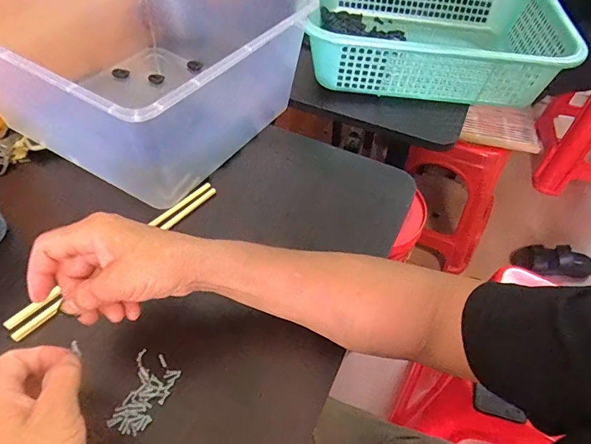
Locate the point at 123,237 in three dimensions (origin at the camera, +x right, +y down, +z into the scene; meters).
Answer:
(-0.120, 0.011, 0.314)

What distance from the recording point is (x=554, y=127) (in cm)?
181.1

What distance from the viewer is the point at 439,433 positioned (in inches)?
28.23

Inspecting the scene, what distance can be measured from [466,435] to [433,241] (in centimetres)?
64.8

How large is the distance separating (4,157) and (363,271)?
0.434 m

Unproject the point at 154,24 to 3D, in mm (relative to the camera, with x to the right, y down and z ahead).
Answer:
(-211, -299, 669)

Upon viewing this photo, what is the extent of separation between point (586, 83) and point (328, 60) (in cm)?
99.0

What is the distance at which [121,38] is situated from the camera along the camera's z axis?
674mm

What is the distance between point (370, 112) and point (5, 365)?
47.8cm

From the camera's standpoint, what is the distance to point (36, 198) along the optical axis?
50.4 cm

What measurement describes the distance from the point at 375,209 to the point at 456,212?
1.057 meters

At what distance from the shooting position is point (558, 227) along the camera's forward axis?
168.1 centimetres

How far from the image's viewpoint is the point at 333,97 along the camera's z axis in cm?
61.8

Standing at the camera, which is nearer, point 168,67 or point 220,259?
point 220,259

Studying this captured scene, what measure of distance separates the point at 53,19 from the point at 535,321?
2.314 feet

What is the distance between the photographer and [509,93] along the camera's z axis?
1.915 feet

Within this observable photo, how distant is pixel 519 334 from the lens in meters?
0.297

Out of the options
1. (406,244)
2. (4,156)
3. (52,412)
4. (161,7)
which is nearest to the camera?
(52,412)

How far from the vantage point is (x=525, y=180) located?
1.572 metres

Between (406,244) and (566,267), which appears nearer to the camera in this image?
(406,244)

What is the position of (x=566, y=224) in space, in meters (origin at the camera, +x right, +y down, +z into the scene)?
(1.118, 0.011, 1.671)

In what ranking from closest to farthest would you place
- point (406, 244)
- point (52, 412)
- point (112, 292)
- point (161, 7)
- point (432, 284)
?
point (52, 412) → point (112, 292) → point (432, 284) → point (161, 7) → point (406, 244)

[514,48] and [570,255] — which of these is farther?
[570,255]
